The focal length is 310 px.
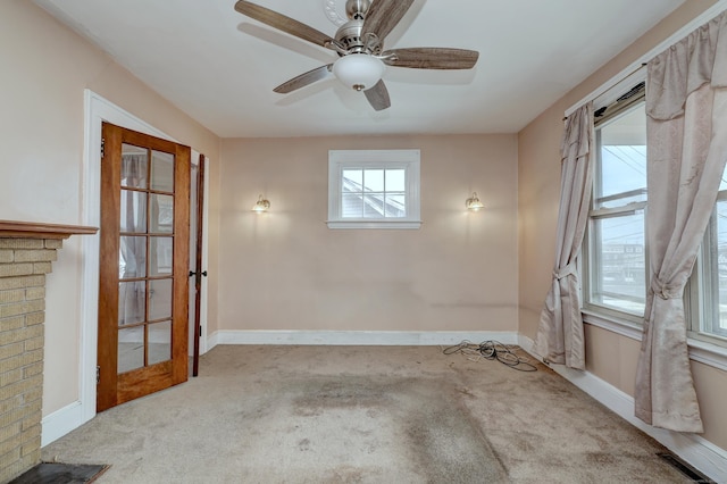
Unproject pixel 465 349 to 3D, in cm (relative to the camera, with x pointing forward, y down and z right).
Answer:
(367, 127, 120)

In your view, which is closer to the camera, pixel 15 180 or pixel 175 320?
pixel 15 180

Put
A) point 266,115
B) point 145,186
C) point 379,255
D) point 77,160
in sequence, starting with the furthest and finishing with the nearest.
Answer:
1. point 379,255
2. point 266,115
3. point 145,186
4. point 77,160

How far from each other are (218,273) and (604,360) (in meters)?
4.05

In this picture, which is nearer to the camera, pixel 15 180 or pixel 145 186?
pixel 15 180

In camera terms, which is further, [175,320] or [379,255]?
[379,255]

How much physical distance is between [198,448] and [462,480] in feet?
5.09

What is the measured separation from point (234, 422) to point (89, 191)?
6.21 ft

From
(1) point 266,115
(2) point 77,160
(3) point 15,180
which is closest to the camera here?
(3) point 15,180

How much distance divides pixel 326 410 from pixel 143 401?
143 cm

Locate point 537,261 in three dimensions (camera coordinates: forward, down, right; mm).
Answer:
(3383, 216, 1897)

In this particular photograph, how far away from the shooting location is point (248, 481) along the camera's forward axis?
1.63m

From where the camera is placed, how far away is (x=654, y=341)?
1.82 meters

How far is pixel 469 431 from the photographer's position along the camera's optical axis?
207 cm

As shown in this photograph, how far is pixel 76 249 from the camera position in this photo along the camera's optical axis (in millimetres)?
2082

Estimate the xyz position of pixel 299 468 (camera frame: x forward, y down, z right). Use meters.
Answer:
(1.72, 1.26, -0.36)

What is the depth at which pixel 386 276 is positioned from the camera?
3898 mm

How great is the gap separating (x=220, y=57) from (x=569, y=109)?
2966mm

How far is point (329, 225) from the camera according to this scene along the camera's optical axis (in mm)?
3912

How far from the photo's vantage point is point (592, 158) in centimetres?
253

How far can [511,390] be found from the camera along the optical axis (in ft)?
8.70

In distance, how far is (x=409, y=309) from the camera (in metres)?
3.87

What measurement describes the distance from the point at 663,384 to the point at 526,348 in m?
1.86
